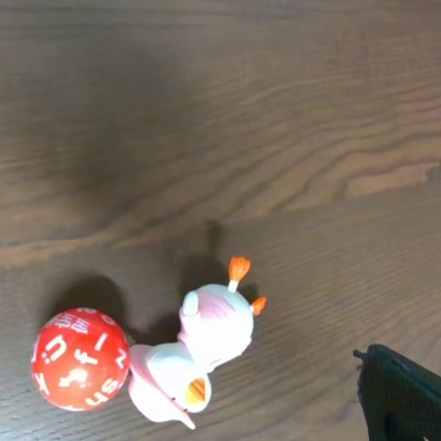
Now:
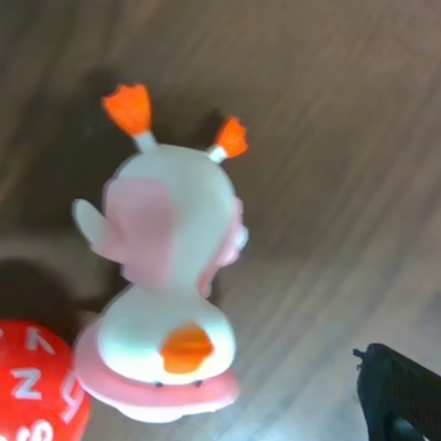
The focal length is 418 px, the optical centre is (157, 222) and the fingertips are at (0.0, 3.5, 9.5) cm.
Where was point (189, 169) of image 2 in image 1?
[241, 310]
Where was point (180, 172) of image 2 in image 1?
[239, 309]
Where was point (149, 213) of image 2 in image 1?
[212, 316]
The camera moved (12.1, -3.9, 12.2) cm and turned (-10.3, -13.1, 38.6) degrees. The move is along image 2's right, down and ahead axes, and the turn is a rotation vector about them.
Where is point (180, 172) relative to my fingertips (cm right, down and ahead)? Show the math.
Match in image 1: (239, 309)
Lens distortion: small
Corrected for the turn = (239, 309) rotated by (10.3, 13.1, -38.6) degrees = (352, 134)
Shift in x = 352 − 180 = 172 px
Pixels from centre = 352 − 157 = 195 px
Depth = (focal length × move right − pixels from centre × move ahead) ÷ shift = (418 × 12.1 − 195 × 12.2) ÷ 172 = (5057.8 − 2379) ÷ 172 = 2678.8 ÷ 172 = 15.6 cm
Right of the camera = (x − centre x) × depth ÷ focal length = (180 − 157) × 15.6 ÷ 418 = 0.9 cm
Down from the camera = (y − centre y) × depth ÷ focal length = (172 − 222) × 15.6 ÷ 418 = -1.9 cm
Offset = (right, down, depth) − fingertips = (0.9, -1.9, 15.6) − (0.0, 3.5, 9.5) = (0.9, -5.4, 6.1) cm
Between the fingers? no
